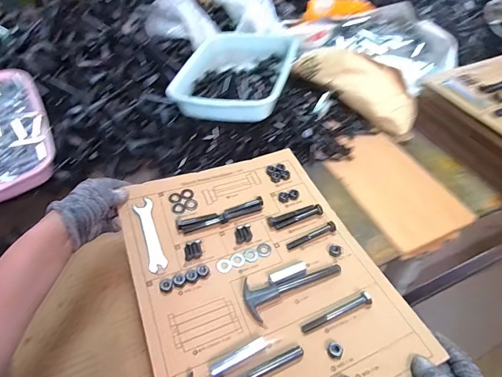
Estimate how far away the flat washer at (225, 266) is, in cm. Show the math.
Edge pixels: (215, 266), (232, 266)
Physical size ~ 2.2 cm
Size in the image = 232 - 215 = 17 px
Focal length ~ 330 px
Distance from the camera = focal length * physical size / size in the image = 330 * 2.2 / 17 = 42.7 cm
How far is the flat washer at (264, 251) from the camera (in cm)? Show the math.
Edge pixels: (256, 250), (271, 250)
Physical size ~ 2.1 cm
Size in the image = 271 - 256 = 15 px
Distance from the camera = focal length * physical size / size in the image = 330 * 2.1 / 15 = 46.2 cm
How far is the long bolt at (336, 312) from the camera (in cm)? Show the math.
Edge pixels: (300, 327), (370, 296)
Physical size ~ 9.1 cm
Size in the image = sqrt((370 - 300)**2 + (327 - 296)**2) = 77 px
Distance from the camera = focal length * physical size / size in the image = 330 * 9.1 / 77 = 39.0 cm
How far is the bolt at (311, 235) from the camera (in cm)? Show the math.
Edge pixels: (287, 249), (335, 224)
Physical size ~ 7.6 cm
Size in the image = sqrt((335 - 287)**2 + (249 - 224)**2) = 54 px
Distance from the camera = focal length * physical size / size in the image = 330 * 7.6 / 54 = 46.4 cm
